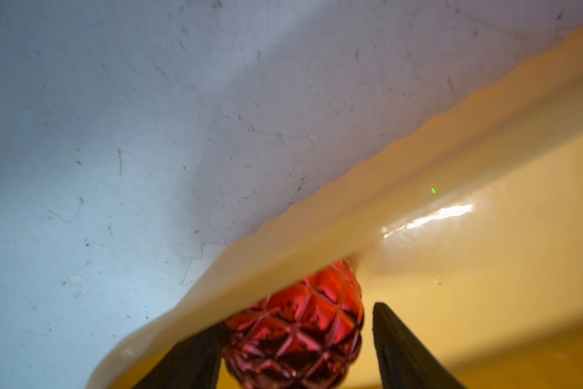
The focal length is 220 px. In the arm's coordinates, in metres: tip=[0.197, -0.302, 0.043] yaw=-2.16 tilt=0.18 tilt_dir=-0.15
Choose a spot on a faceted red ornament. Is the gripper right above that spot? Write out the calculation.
Faceted red ornament: at (298, 323)
Spot straight below the gripper: (302, 315)
Offset right in the image ~ 0.001 m
Offset up in the image ~ 0.014 m (as if seen from straight overhead; perspective puts the point's pixel below the landing spot)
Image right, in the arm's axes = (cos(yaw), sin(yaw)) = (cos(-2.16), sin(-2.16)) = (-0.556, -0.831)
Image up, in the arm's axes = (-sin(yaw), cos(yaw)) = (0.831, -0.556)
Move = offset right * image right + offset up * image up = 0.001 * (-0.556, -0.831) + 0.014 * (0.831, -0.556) = (0.011, -0.009) m
Goal = tip + move = (0.197, -0.302) + (0.011, -0.009) = (0.208, -0.311) m
Distance to move = sqrt(0.011**2 + (-0.009)**2) = 0.014 m
Lined up (within 0.02 m)? 0.014 < 0.02, so yes
